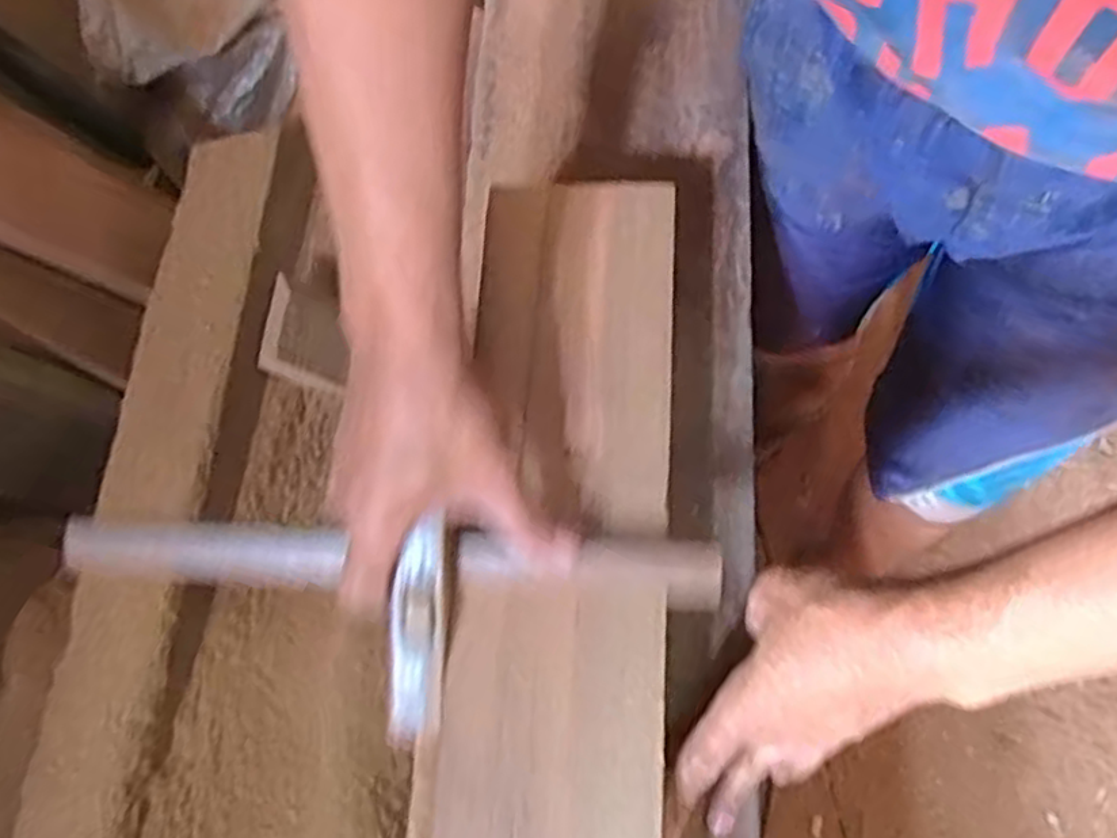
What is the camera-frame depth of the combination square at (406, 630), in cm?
44.2
